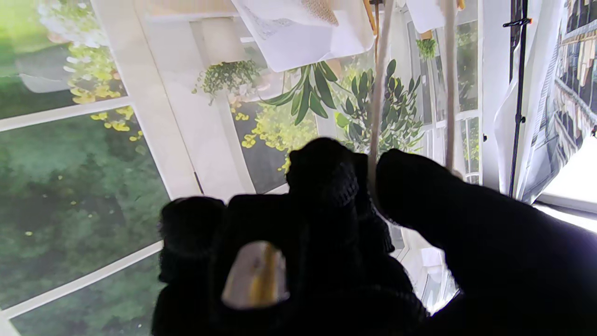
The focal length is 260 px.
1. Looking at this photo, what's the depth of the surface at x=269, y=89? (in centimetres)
48.0 centimetres
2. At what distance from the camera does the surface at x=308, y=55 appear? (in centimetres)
51.1 centimetres
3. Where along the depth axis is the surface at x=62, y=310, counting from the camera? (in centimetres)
33.2 centimetres
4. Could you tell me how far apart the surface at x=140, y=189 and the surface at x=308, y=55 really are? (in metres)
0.385 metres
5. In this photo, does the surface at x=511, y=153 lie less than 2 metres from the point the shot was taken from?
yes
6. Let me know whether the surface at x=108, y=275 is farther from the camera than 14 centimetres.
yes
